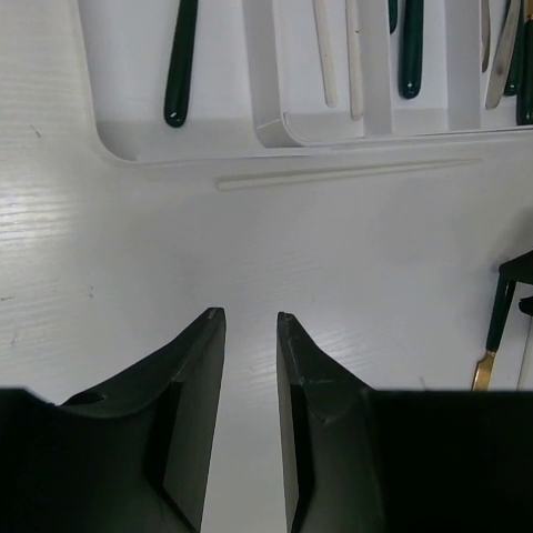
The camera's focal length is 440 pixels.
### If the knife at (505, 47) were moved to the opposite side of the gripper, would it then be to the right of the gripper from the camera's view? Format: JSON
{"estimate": "no"}

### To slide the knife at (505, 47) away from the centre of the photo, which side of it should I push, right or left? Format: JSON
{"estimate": "left"}

